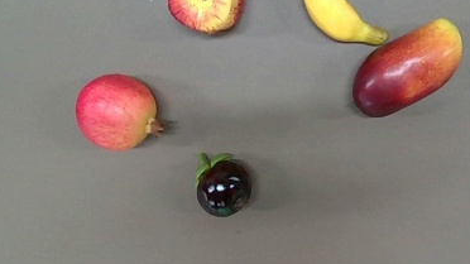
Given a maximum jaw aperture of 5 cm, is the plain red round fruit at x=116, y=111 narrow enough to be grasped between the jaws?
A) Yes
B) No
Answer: B)
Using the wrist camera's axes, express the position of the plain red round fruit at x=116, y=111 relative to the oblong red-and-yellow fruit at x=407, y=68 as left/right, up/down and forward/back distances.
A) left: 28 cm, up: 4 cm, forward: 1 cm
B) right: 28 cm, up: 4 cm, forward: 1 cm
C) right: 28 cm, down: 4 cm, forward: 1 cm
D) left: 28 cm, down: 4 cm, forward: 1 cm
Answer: D)
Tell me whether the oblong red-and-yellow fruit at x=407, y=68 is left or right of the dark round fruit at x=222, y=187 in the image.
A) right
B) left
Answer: A)
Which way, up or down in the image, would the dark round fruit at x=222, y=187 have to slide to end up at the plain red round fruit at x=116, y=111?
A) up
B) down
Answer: A)
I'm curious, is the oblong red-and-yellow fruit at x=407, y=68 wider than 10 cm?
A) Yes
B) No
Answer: B)
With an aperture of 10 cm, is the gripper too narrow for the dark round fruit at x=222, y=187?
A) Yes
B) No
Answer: B)
